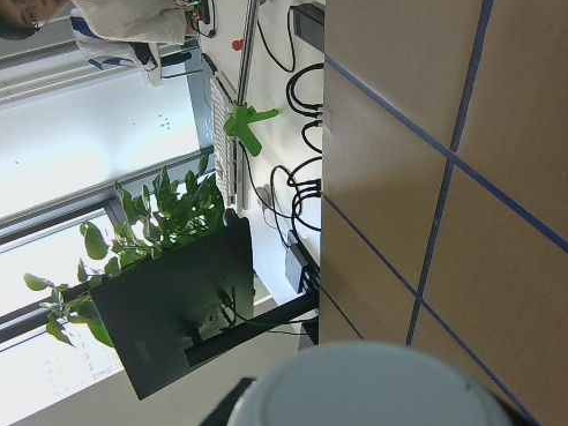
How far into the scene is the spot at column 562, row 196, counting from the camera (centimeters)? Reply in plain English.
The z-distance from the camera to the spot at column 562, row 196 is 43.2 centimeters.

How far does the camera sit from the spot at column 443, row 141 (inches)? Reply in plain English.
The spot at column 443, row 141 is at a depth of 21.3 inches.

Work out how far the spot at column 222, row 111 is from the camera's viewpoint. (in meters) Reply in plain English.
The spot at column 222, row 111 has a depth from the camera of 1.285 meters.

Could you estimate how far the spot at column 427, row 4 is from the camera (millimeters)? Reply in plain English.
Along the camera's viewing axis, the spot at column 427, row 4 is 485 millimeters out.

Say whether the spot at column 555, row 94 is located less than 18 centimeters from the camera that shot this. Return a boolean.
False

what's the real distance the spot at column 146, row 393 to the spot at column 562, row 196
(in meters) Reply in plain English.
The vector from the spot at column 146, row 393 to the spot at column 562, row 196 has a length of 1.093 meters.

